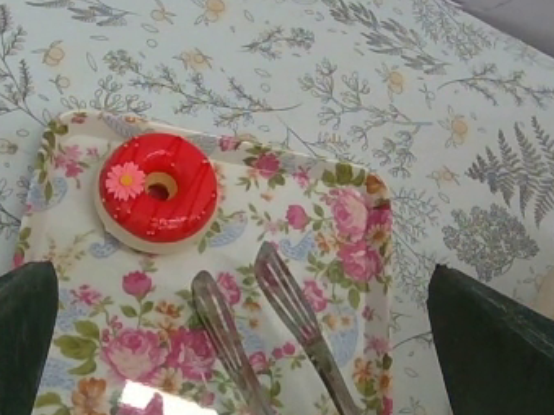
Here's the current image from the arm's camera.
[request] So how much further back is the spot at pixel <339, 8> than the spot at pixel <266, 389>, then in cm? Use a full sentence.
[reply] The front-to-back separation from the spot at pixel <266, 389> back to the spot at pixel <339, 8> is 11.9 cm.
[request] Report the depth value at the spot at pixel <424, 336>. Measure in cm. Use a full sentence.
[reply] From the lens, the spot at pixel <424, 336> is about 40.0 cm away.
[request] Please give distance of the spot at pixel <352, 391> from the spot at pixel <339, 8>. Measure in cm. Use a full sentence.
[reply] A straight line from the spot at pixel <352, 391> to the spot at pixel <339, 8> would be 27.1 cm long.
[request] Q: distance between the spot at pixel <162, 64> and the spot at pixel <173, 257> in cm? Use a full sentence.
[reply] The straight-line distance between the spot at pixel <162, 64> and the spot at pixel <173, 257> is 12.9 cm.
